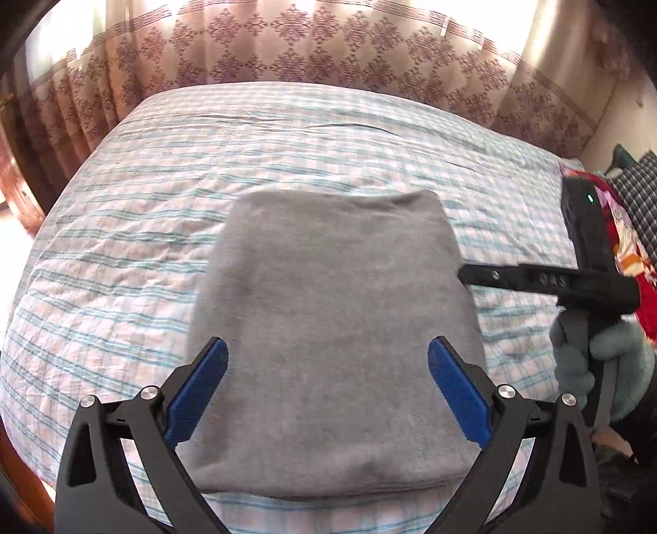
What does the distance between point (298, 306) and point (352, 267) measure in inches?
2.36

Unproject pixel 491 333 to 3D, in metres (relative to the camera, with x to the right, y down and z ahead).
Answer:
(0.190, 0.073, 0.237)

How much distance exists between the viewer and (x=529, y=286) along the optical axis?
0.14 metres

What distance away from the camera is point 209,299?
0.15 meters

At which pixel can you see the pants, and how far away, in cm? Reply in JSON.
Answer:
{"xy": [333, 329], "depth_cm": 17.4}

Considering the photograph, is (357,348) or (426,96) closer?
(357,348)

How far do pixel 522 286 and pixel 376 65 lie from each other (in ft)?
2.77

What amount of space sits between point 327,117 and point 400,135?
0.15 m

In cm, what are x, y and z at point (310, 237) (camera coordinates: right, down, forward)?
(-1.3, -2.8, 21.9)

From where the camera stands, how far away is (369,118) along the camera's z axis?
0.45 m

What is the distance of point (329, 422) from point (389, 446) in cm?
4.2

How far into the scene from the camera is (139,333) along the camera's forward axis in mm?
182

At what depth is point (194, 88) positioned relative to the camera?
1.488ft

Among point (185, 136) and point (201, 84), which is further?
point (201, 84)

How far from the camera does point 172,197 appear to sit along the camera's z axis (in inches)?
10.90

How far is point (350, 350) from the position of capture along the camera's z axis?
164mm

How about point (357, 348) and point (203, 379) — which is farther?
point (357, 348)

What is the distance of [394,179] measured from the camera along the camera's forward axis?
1.178 feet
